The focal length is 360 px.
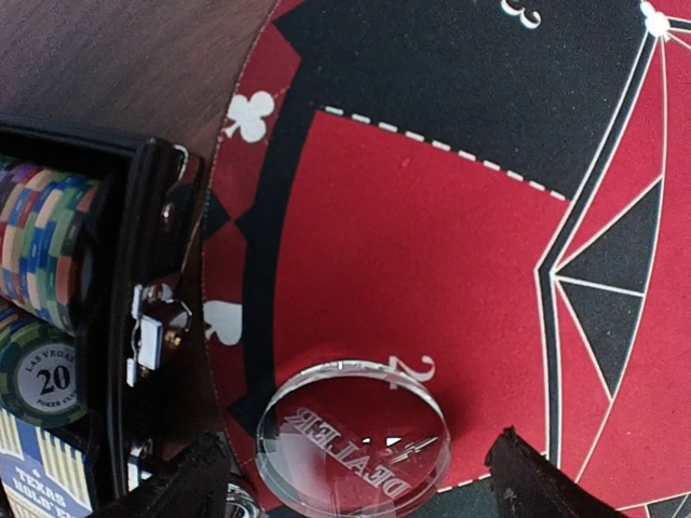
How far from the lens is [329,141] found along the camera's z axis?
9.3 centimetres

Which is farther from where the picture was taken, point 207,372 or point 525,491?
point 207,372

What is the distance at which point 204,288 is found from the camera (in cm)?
10.0

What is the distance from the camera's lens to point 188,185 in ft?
0.287

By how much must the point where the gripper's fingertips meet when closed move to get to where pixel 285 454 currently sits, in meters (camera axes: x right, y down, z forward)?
(-0.022, 0.004, 0.005)

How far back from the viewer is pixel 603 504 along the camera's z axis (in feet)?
0.166

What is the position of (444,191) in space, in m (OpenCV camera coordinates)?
(0.024, -0.021, 0.095)

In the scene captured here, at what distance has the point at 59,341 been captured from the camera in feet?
0.265

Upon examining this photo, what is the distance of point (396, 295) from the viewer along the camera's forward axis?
0.099 metres

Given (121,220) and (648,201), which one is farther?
(648,201)

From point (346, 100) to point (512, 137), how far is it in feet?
0.156

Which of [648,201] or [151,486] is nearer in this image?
[151,486]

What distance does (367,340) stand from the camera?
101 mm

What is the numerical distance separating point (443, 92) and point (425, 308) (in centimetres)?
6.1

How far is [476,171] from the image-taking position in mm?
94

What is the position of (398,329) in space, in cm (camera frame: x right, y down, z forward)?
(1.2, 1.7, 10.1)

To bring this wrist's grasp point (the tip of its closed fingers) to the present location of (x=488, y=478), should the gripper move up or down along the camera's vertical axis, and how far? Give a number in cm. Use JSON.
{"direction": "down", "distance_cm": 2.2}

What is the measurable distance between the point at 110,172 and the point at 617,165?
140 millimetres

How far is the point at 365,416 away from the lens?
100 mm

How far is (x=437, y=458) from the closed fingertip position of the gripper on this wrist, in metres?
0.025

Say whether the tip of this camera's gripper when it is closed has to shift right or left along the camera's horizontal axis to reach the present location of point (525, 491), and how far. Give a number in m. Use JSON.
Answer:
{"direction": "right", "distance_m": 0.039}

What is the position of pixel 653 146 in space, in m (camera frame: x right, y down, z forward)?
(0.102, -0.042, 0.090)

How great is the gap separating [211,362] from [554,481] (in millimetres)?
98

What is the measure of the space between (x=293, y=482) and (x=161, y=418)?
0.162 feet

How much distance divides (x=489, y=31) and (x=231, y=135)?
8.2 centimetres
